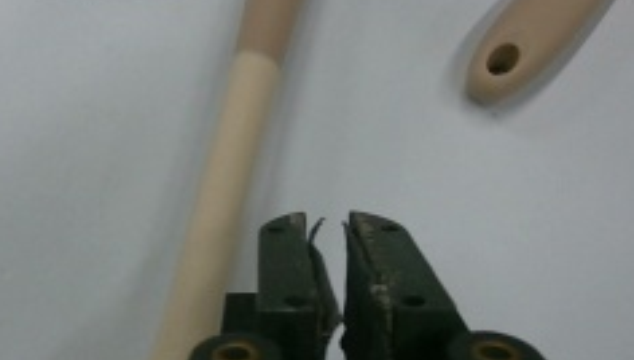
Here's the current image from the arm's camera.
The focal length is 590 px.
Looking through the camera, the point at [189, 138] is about 0.181m away.
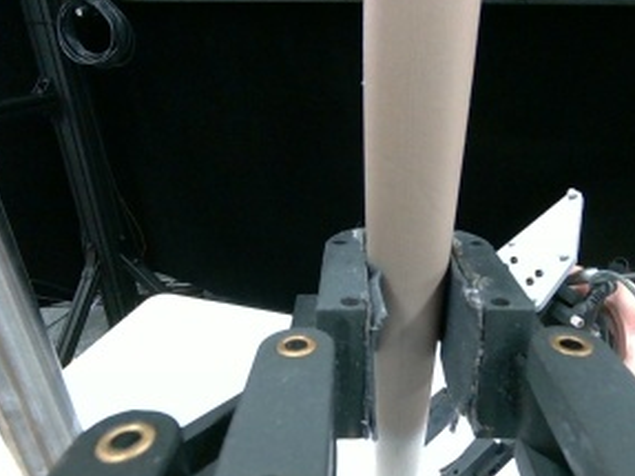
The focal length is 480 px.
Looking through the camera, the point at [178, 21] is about 1.209m away.
